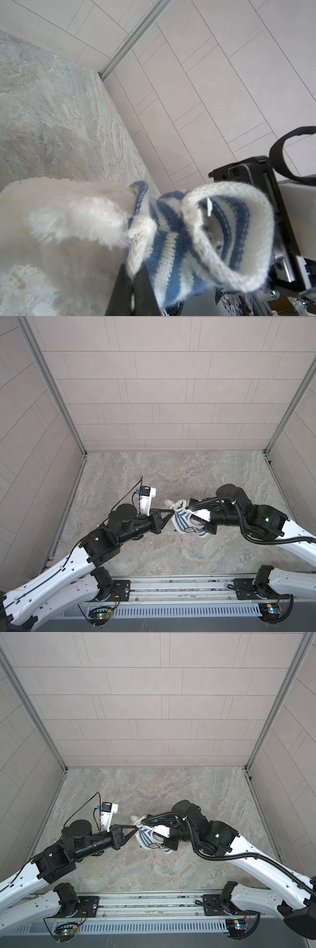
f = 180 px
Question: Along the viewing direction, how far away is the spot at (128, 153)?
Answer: about 68.2 cm

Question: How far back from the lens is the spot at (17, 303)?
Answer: about 22.2 cm

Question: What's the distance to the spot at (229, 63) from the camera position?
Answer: about 67.1 cm

